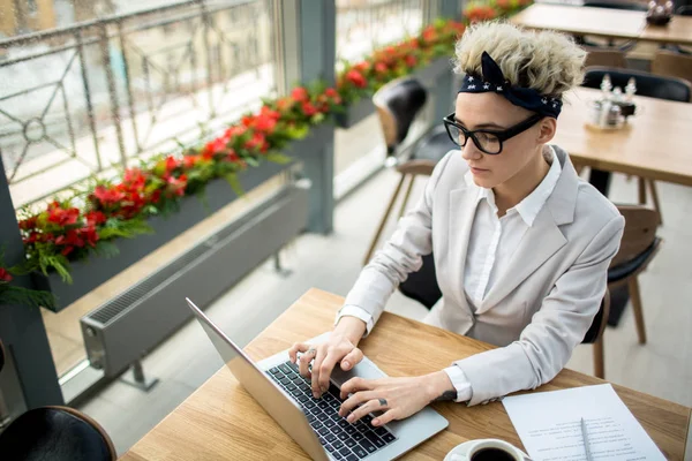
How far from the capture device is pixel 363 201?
3971mm

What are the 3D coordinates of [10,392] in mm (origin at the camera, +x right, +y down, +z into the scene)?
(-1126, 545, 2109)

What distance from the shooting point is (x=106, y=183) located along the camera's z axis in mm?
2158

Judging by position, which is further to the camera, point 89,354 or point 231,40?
point 231,40

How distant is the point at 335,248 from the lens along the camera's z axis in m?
3.42

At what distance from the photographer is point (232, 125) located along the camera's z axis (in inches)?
108

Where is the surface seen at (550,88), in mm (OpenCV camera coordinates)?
(407, -283, 1246)

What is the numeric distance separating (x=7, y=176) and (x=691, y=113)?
277 cm

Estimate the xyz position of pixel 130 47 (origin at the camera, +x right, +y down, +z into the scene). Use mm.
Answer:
(-825, -701, 2406)

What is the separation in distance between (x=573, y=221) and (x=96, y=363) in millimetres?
1695

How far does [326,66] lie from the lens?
3133 millimetres

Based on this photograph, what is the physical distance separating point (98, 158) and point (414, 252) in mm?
1362

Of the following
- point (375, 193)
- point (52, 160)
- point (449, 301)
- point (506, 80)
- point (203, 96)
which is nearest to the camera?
point (506, 80)

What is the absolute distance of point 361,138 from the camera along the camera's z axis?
4566 millimetres

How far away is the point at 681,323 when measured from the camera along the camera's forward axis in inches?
112

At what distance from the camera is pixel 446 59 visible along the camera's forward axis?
4.45 m

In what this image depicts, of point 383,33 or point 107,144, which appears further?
point 383,33

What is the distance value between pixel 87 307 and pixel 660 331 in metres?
2.41

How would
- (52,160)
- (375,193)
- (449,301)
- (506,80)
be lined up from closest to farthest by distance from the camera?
(506,80), (449,301), (52,160), (375,193)

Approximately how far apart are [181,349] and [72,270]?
82 centimetres

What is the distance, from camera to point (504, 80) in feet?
4.05

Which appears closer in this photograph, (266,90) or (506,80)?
(506,80)

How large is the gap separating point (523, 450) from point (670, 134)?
1950 millimetres
